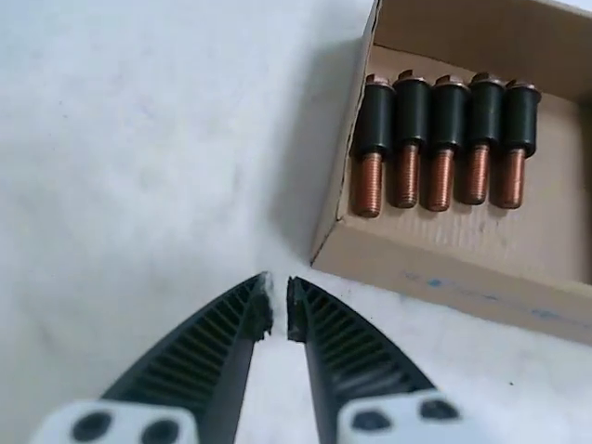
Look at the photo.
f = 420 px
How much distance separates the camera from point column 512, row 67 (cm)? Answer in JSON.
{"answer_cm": 23.0}
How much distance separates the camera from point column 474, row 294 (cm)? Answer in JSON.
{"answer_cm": 15.7}
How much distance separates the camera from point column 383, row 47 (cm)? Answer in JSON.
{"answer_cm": 23.1}
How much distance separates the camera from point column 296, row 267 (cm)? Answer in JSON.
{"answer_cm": 17.5}
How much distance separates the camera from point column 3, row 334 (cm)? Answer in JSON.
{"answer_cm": 15.5}
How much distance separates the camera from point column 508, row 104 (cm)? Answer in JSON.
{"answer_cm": 20.6}
